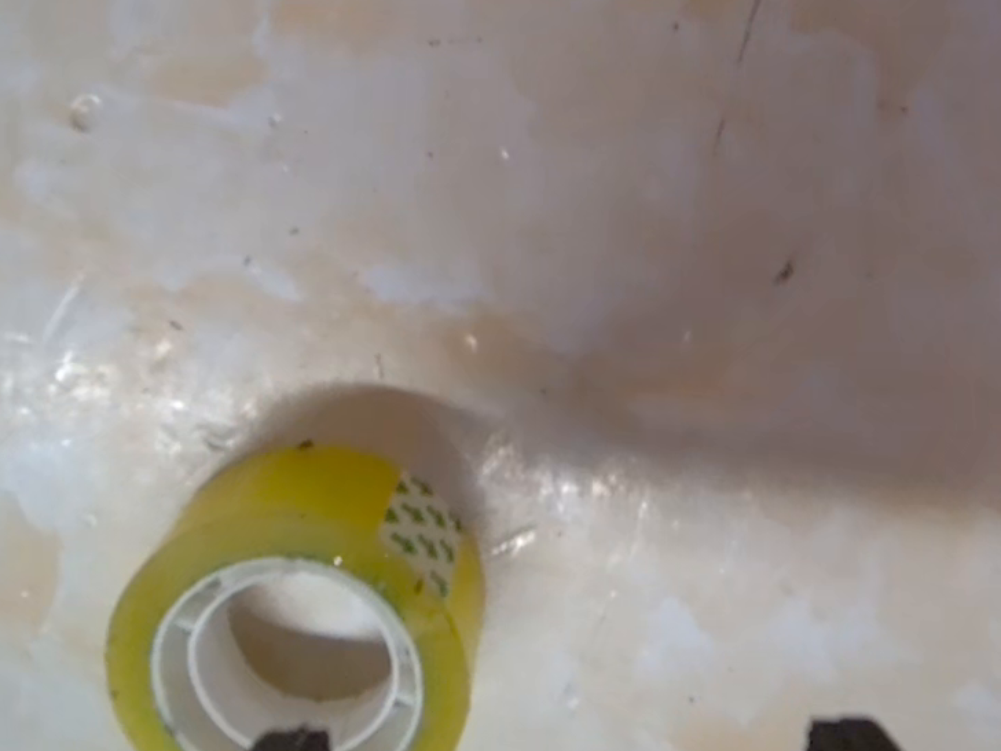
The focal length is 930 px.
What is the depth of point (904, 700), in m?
0.143
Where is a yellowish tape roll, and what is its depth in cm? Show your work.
Location: (305, 537)
Endpoints: (120, 600), (472, 661)
Span in the image = √((472 − 120)² + (661 − 600)²) = 357 px
Physical span ≈ 4.7 cm
Distance = focal length × physical span ÷ span in the image = 930 × 4.7 ÷ 357 = 12.2 cm
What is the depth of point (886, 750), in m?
0.088
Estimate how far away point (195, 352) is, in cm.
13.1
